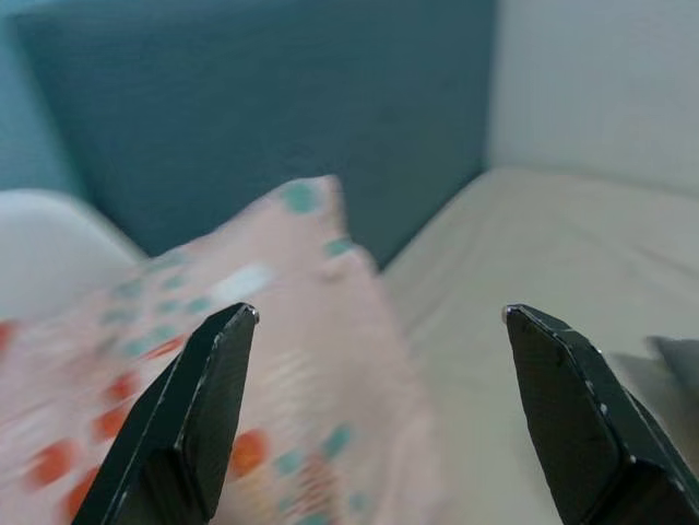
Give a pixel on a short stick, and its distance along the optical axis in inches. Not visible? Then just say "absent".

absent

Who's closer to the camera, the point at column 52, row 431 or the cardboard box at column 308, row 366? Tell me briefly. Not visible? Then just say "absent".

absent

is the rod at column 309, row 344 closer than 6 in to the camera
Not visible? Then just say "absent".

absent

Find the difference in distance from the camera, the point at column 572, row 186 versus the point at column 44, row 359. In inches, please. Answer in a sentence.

The point at column 572, row 186 sits deeper in the scene than the point at column 44, row 359, by 24.7 in.

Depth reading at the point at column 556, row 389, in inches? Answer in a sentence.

Relative to the camera, the point at column 556, row 389 sits at a depth of 3.3 in.

